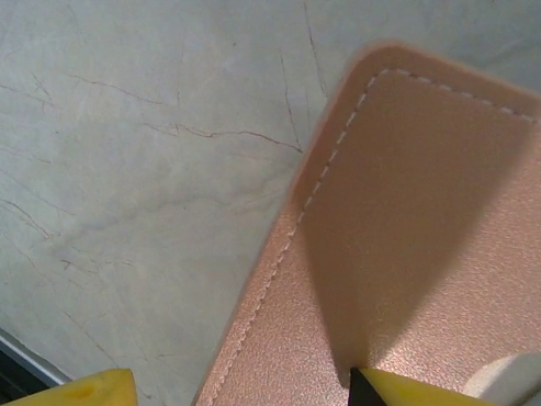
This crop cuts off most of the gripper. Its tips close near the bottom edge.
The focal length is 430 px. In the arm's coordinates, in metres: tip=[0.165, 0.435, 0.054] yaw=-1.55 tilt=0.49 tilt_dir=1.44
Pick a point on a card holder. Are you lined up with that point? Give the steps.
Card holder: pixel (417, 238)
Going straight down, the gripper lands at: (284, 332)
Offset right in the image ≈ 0.028 m
Offset up in the image ≈ 0.027 m
Image right, in the arm's axes = (cos(yaw), sin(yaw)) = (cos(-1.55), sin(-1.55)) = (0.021, -1.000)
Image up, in the arm's axes = (-sin(yaw), cos(yaw)) = (1.000, 0.021)
Move = offset right × image right + offset up × image up = 0.028 × (0.021, -1.000) + 0.027 × (1.000, 0.021) = (0.028, -0.027) m
Target = tip + move = (0.165, 0.435) + (0.028, -0.027) = (0.193, 0.408) m
Distance to move = √(0.028² + (-0.027)²) = 0.039 m
Lined up (within 0.02 m)? 0.039 ≥ 0.02, so no
